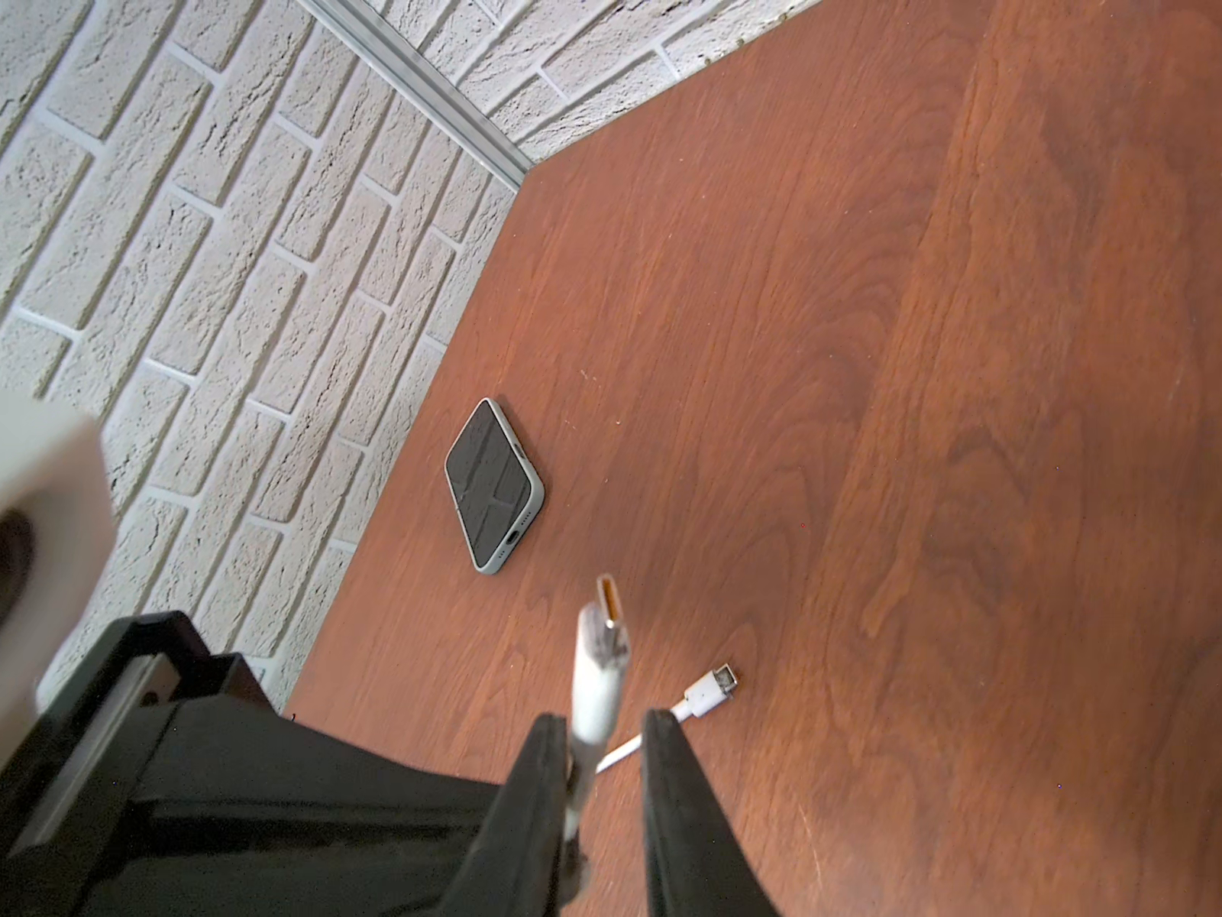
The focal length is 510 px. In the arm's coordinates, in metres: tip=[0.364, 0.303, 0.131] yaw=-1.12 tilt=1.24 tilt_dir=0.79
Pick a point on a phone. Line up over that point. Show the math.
Phone: pixel (493, 479)
Spot straight below the gripper: (867, 791)
Offset right in the image ≈ -0.222 m
Offset up in the image ≈ 0.202 m
Image right, in the arm's axes = (cos(yaw), sin(yaw)) = (cos(-1.12), sin(-1.12)) = (0.436, -0.900)
Image up, in the arm's axes = (-sin(yaw), cos(yaw)) = (0.900, 0.436)
Move = offset right · image right + offset up · image up = -0.222 · (0.436, -0.900) + 0.202 · (0.900, 0.436) = (0.085, 0.288) m
Target = tip + move = (0.364, 0.303) + (0.085, 0.288) = (0.449, 0.591) m
Distance to move = √(0.085² + 0.288²) = 0.300 m
Lined up to begin with (within 0.02 m)? 0.300 ≥ 0.02, so no
